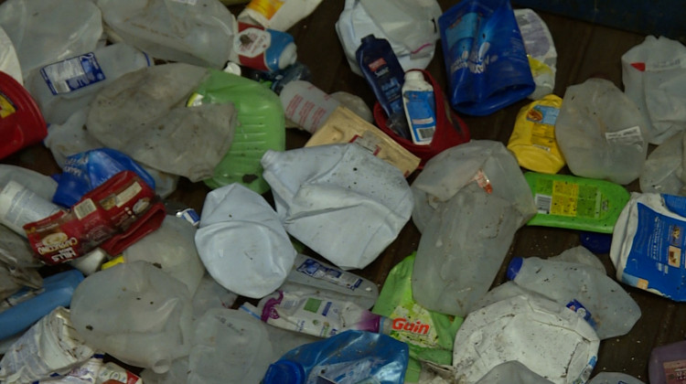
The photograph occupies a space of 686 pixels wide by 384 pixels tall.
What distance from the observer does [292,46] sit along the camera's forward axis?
7.64ft

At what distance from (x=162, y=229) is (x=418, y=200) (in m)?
0.65

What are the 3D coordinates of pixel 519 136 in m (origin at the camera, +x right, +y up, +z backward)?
(0.48, 0.15, -2.28)

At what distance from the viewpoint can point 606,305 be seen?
2070 mm

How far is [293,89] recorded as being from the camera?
2.28 metres

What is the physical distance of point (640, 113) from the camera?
2266 mm

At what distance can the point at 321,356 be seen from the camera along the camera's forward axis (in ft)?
6.26

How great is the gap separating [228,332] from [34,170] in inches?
28.5

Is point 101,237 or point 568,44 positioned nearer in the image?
point 101,237

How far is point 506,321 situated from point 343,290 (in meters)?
0.40

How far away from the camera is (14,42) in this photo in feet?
7.49

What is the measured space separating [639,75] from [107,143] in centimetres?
144

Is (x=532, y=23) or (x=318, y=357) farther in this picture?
(x=532, y=23)

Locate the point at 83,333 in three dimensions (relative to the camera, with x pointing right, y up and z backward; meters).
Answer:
(-0.59, -0.32, -1.91)

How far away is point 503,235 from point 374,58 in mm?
585

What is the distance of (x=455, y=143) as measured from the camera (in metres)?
2.23

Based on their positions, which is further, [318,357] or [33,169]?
[33,169]

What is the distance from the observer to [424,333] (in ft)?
6.74

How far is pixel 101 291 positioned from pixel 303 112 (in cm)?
70

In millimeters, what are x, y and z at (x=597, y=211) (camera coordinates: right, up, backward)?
(660, -51, -2178)

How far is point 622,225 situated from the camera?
7.07 ft
